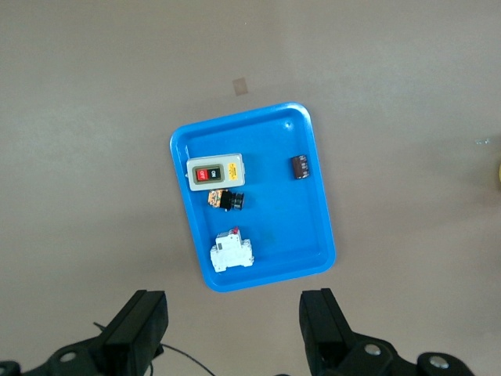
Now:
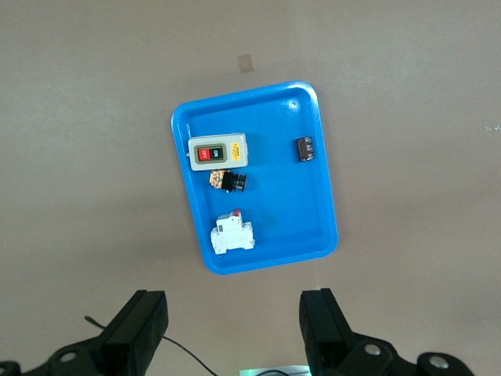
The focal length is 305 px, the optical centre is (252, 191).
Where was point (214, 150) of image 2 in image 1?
[212, 171]
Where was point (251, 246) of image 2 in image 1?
[250, 263]
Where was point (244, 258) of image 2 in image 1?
[244, 276]
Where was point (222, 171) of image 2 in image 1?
[220, 190]
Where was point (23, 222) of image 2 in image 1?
[28, 244]
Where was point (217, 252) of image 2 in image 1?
[217, 270]
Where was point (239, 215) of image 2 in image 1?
[237, 232]
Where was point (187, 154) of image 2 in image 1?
[186, 175]
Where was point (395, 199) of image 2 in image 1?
[391, 213]
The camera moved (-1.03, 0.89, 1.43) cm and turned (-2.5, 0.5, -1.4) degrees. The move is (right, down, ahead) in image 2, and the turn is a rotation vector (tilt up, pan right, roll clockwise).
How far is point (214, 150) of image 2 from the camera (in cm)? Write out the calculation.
In image 1: (212, 171)
Lens distortion: small
With the camera's turn undone = (212, 171) rotated by (2.5, -0.5, 1.4) degrees = (210, 157)
Disparity in y = 157 - 150 = 7 px, too small to triangulate
Depth by eye: about 52.2 cm
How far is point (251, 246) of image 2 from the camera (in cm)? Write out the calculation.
In image 1: (250, 263)
Lens distortion: small
With the camera's turn undone = (250, 263) rotated by (2.5, -0.5, 1.4) degrees = (246, 249)
Disparity in x = 246 - 251 = -5 px, too small to triangulate
Depth by eye: about 58.3 cm
